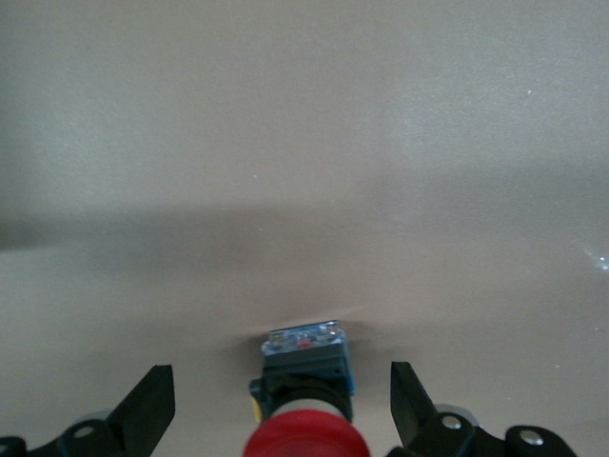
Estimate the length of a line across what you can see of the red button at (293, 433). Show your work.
Physical span ≈ 3.3 cm
Edge pixels: (253, 433), (359, 433)
Apparent span = 359 - 253 = 106 px
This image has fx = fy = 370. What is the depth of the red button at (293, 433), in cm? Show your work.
Distance = focal length * physical span / apparent span = 370 * 3.3 / 106 = 11.5 cm
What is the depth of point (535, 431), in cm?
9.5
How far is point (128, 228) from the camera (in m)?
0.167
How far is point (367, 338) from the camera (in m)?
0.177
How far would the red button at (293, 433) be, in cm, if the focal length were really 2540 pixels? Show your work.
Distance = focal length * physical span / apparent span = 2540 * 3.3 / 106 = 79.1 cm
